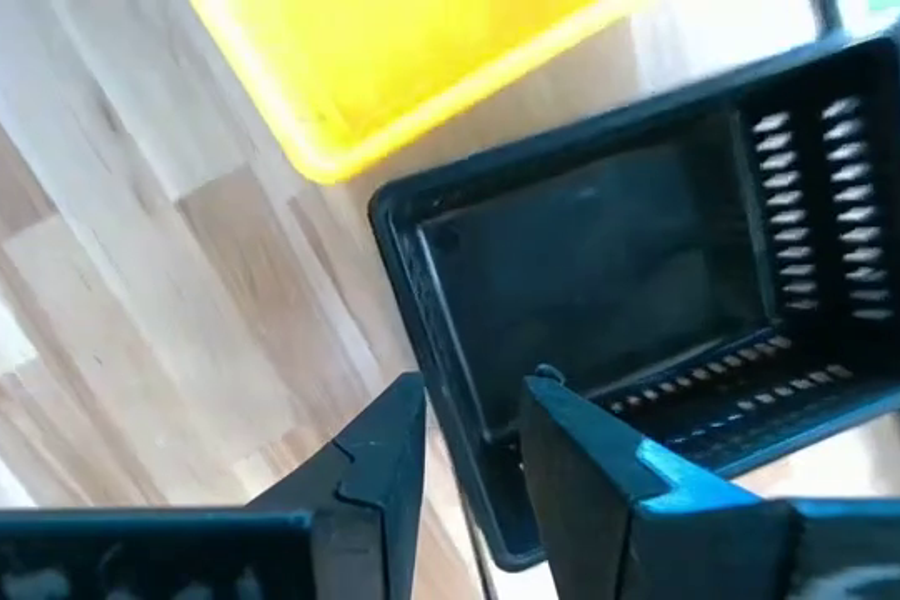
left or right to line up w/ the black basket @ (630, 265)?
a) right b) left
a
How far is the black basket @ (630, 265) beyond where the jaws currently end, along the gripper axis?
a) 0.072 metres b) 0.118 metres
b
